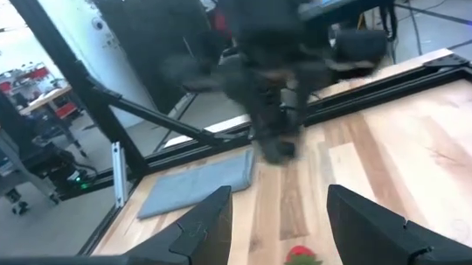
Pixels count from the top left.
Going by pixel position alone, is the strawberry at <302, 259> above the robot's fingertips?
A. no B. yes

A.

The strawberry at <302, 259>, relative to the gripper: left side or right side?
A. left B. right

B.

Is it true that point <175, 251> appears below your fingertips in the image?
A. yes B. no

A.

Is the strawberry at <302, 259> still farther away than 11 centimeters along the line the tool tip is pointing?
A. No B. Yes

B.

